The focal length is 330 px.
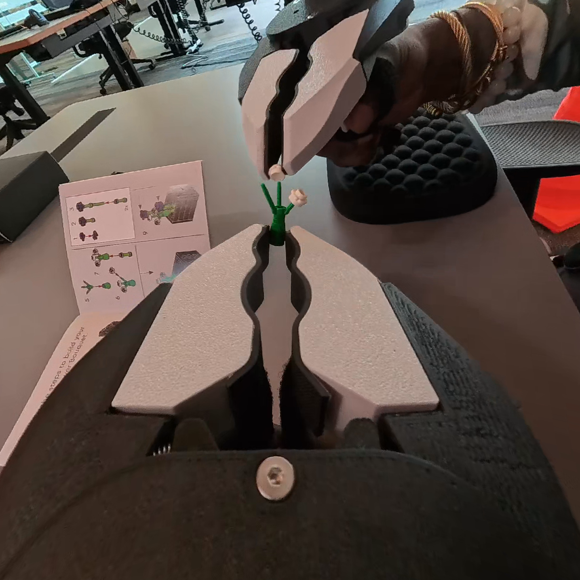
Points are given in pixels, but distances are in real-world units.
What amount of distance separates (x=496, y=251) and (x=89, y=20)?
304.9cm

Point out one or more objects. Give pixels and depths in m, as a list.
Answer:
- black dimpled cushion (416,173): 0.244 m
- open instruction booklet (139,231): 0.226 m
- green lego stem (277,218): 0.130 m
- grey table (437,286): 0.204 m

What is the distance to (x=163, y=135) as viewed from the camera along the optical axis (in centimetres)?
44.7

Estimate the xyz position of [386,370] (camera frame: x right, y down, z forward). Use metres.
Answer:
(0.020, 0.016, 0.073)

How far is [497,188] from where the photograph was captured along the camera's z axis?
241mm

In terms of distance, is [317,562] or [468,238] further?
[468,238]

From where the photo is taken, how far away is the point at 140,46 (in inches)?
158.33

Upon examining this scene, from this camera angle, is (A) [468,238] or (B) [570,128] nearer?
(A) [468,238]

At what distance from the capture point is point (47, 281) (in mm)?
294

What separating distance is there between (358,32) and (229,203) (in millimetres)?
194

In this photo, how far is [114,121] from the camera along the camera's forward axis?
53.5 cm

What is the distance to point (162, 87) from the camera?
0.602 metres

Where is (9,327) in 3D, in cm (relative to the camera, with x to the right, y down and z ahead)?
(-23.2, 2.9, 26.6)

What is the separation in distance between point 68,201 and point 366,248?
8.90 inches

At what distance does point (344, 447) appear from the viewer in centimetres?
6.0

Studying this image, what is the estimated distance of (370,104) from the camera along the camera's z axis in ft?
0.515

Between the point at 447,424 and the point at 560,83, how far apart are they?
1.058 feet
